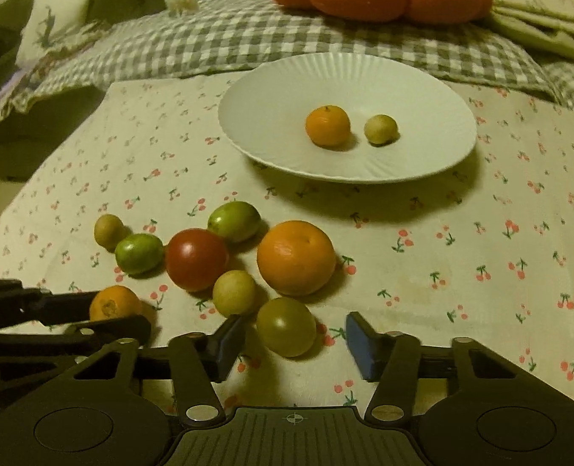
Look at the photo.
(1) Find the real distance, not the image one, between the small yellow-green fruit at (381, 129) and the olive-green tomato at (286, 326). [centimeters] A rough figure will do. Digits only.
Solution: 18
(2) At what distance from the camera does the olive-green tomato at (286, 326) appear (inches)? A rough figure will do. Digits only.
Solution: 6
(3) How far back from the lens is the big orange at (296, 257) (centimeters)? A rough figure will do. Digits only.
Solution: 16
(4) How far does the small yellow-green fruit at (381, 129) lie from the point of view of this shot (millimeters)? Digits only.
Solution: 241
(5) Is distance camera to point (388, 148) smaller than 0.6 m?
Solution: Yes
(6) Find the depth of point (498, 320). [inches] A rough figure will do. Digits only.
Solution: 6
